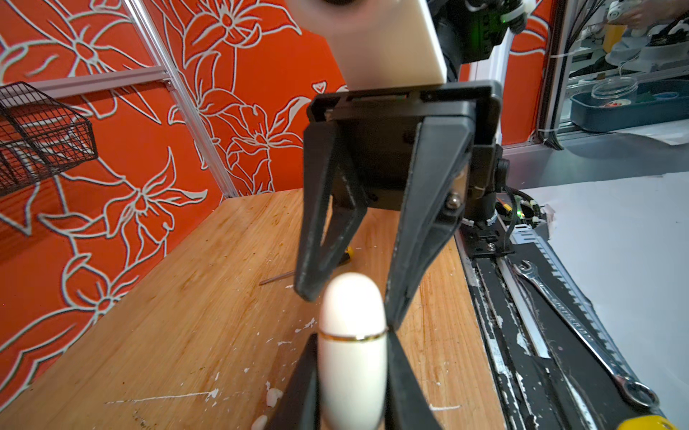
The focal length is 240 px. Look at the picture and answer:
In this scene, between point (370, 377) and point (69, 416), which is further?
point (69, 416)

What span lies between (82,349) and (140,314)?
92mm

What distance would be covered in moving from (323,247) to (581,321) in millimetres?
344

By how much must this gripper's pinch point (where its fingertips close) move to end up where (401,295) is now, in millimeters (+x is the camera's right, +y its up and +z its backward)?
(20, 20, 4)

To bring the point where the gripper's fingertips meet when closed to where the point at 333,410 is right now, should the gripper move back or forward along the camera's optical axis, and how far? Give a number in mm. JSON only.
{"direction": "back", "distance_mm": 28}

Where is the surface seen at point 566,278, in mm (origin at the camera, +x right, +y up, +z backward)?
(298, -94, -333)

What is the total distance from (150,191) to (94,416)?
0.485 metres

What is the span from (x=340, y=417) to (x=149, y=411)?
0.418m

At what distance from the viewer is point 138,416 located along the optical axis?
0.319 m

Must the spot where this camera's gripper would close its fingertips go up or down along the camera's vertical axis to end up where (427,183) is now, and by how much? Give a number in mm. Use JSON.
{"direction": "up", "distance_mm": 59}

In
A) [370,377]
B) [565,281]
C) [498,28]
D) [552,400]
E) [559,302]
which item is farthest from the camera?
[565,281]

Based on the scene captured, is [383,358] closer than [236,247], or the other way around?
[383,358]

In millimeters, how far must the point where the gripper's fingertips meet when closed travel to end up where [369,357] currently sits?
30

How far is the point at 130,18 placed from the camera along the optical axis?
0.641 m

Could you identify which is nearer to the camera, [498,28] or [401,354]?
[401,354]

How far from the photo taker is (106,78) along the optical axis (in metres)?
0.562

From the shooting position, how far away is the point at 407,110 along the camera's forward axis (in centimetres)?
11.1

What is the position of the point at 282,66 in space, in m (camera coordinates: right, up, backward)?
(-0.190, 0.370, -0.677)

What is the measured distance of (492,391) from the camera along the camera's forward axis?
0.830 feet

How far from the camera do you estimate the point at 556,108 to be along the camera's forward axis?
611 mm

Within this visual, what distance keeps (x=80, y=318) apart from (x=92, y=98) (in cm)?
44.8

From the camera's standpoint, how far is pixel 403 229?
0.093 meters

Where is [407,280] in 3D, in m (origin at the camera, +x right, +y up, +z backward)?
(0.022, -0.026, -0.093)

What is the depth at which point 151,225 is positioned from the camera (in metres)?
0.647

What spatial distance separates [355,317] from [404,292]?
3.1 cm

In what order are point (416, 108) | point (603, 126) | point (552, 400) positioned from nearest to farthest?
point (416, 108)
point (552, 400)
point (603, 126)

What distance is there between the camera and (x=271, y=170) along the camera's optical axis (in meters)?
0.859
